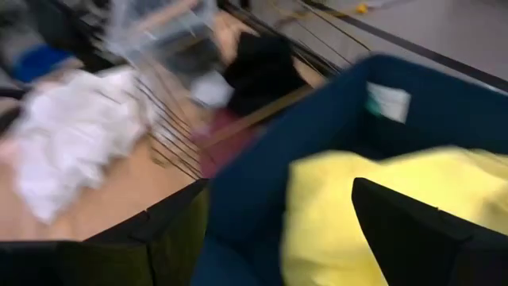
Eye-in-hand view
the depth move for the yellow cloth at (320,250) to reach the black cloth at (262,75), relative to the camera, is farther
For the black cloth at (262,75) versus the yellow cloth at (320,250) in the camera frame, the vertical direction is up.
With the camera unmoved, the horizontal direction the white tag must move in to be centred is left.
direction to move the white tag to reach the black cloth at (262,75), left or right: left
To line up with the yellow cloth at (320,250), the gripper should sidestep right.
